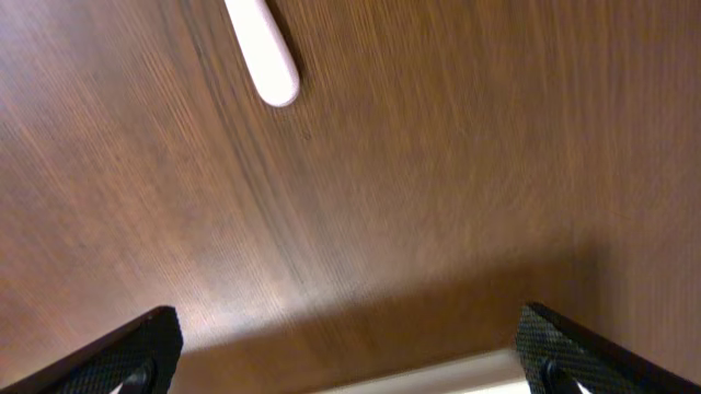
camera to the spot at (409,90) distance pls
about 7.1 in
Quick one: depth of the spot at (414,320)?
about 9.1 in
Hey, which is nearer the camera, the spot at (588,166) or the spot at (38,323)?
the spot at (588,166)
